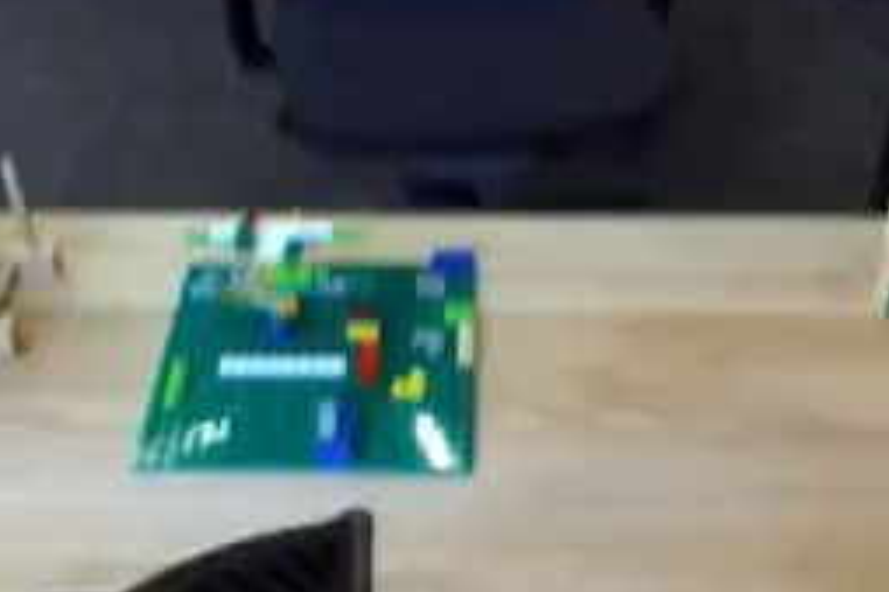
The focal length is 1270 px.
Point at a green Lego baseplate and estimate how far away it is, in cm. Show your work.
Position in the image: (260, 394)
Edges: (159, 369), (477, 369)
Size in pixels = 477 - 159 = 318 px
Physical size ≈ 16.2 cm
Distance = focal length × physical size / size in pixels = 1270 × 16.2 / 318 = 64.7 cm
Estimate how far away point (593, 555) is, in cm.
55.6
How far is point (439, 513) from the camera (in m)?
0.58
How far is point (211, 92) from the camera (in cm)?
272.6
